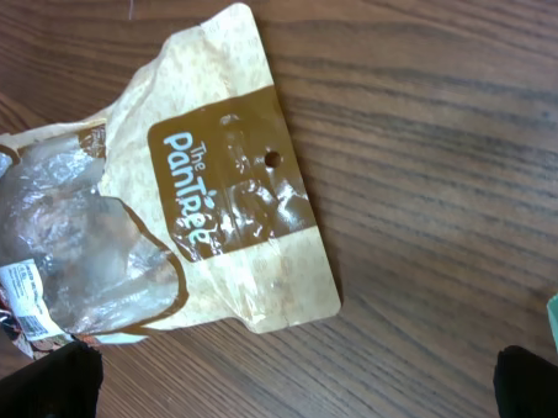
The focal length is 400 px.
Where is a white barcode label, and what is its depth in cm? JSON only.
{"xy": [20, 278], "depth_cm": 22.9}
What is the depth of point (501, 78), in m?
0.159
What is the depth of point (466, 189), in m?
0.167
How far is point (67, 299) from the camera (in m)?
0.224
